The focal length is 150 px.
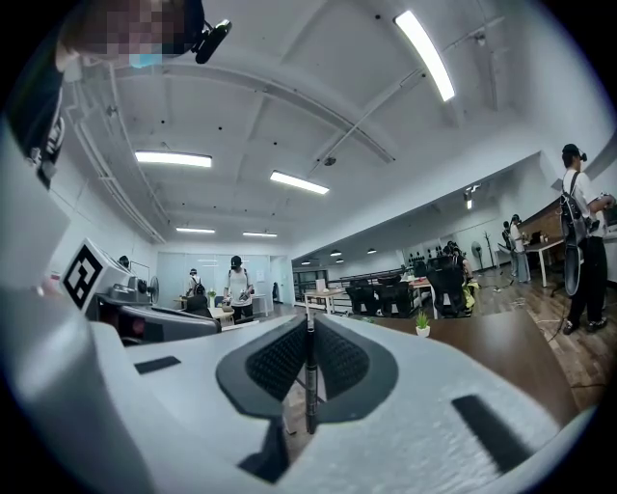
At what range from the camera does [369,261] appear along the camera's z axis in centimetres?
562.8

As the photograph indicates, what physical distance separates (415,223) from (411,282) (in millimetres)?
3436

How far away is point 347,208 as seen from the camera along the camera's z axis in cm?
401.8

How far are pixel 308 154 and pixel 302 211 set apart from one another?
271.7 centimetres

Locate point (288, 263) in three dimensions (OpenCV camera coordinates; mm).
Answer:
(-884, 876, 6151)

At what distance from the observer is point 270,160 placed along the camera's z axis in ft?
9.735

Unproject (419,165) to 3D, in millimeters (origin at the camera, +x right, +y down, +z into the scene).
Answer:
(2219, -1568, 2297)

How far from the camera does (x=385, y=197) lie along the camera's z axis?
3025 millimetres

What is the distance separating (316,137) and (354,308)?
3375 mm

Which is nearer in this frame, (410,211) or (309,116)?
(309,116)

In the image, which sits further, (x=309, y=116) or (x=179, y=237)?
(x=179, y=237)

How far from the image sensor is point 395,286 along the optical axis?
1.915 m

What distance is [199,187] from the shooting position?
3.393m

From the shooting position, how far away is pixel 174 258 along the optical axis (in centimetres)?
433.3

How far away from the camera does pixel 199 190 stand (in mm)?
3504

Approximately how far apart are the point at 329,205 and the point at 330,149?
2089 millimetres

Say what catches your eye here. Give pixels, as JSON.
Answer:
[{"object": "thin dark pen", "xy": [309, 386]}]

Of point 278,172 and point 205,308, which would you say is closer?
point 205,308
